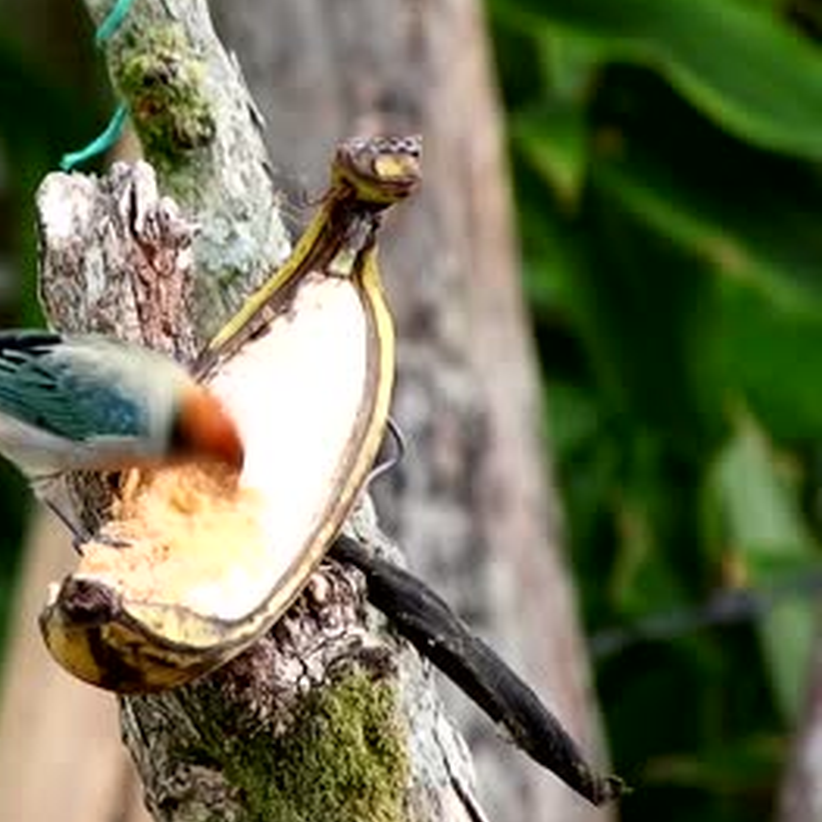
The distance between the lens and pixel x=220, y=89 is 124 cm.
The banana at x=292, y=464 lies at roughly 116 cm from the camera.
The real-world distance between the banana at x=292, y=464 and the bird at x=57, y=401 is approximately 8 cm.
Seen from the camera, the bird at x=57, y=401 lies at a depth of 115 cm.
The estimated depth of pixel x=179, y=104 from the camera is 124 cm.
From the lens, pixel x=160, y=120 is about 124 cm away.
Seen from the camera, pixel x=60, y=289 lies at a depth of 121 cm.
